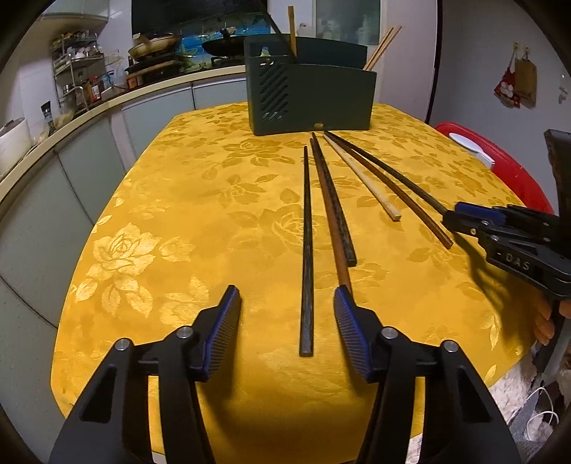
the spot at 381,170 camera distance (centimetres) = 24
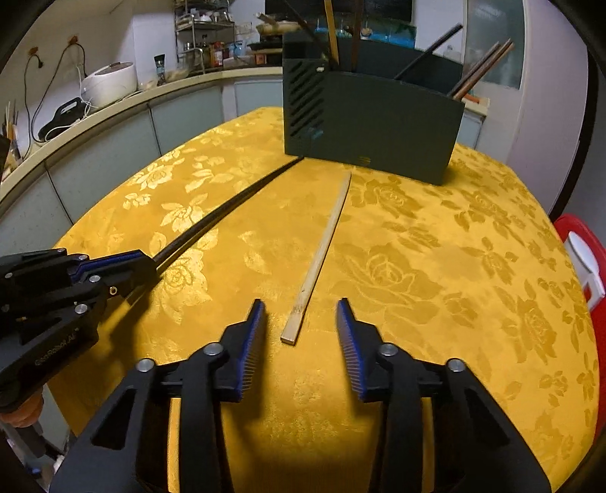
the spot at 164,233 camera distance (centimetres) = 18
